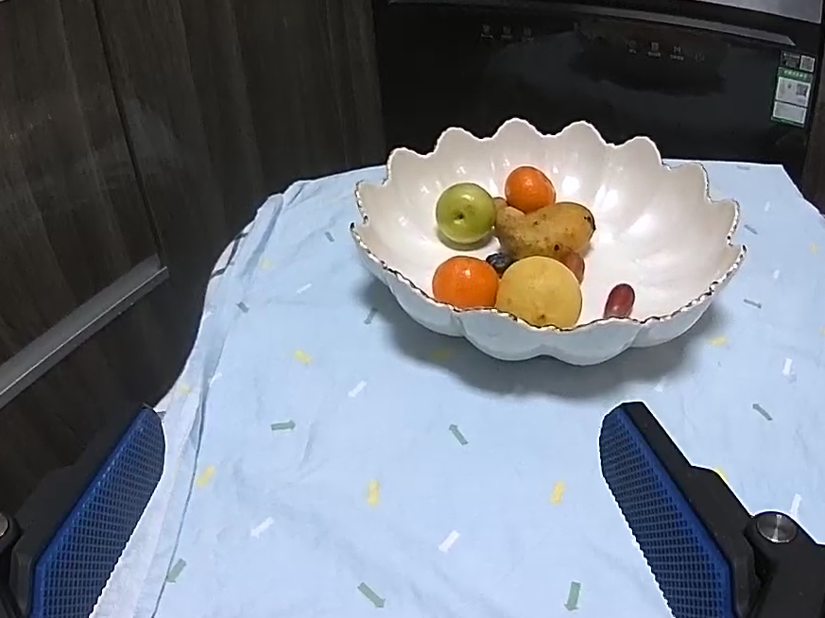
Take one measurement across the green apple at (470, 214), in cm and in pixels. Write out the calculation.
Actual size ≈ 4.6 cm
Endpoints: (436, 214), (494, 214)
Apparent size = 494 - 436 = 58 px
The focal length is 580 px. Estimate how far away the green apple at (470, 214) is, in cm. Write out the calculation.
Distance from the camera = focal length × actual size / apparent size = 580 × 4.6 / 58 = 46.0 cm
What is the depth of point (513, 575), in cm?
23.8
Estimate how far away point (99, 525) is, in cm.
7.9
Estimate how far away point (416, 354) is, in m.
0.376
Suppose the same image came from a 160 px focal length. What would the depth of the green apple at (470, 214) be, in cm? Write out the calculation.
Distance from the camera = focal length × actual size / apparent size = 160 × 4.6 / 58 = 12.7 cm
